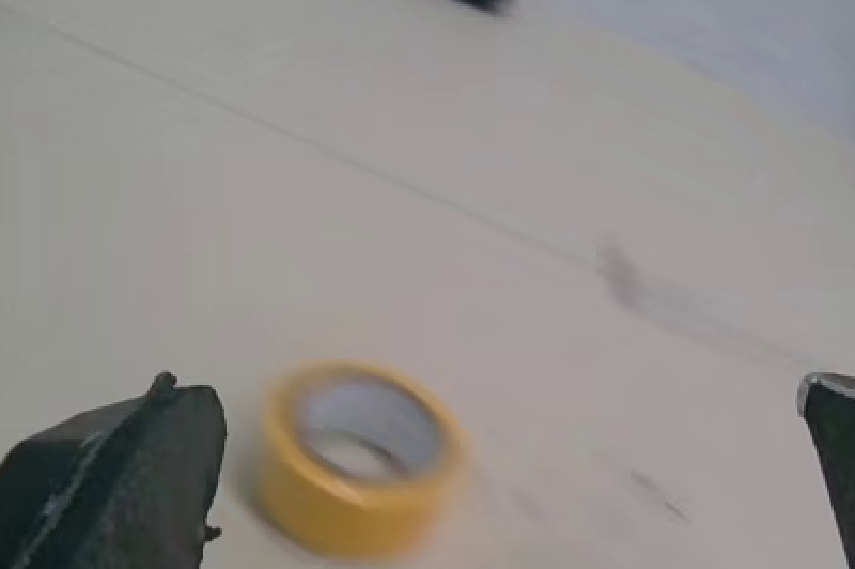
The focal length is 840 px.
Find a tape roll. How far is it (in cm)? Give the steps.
Location: (334, 413)
Edges: (263, 453), (461, 468)
Size in the image = √((461 − 263)² + (468 − 453)²) = 199 px
Real size ≈ 4.9 cm
Distance = focal length × real size ÷ size in the image = 840 × 4.9 ÷ 199 = 20.7 cm
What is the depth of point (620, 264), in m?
0.394
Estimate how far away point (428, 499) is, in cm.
20.2
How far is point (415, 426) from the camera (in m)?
0.224
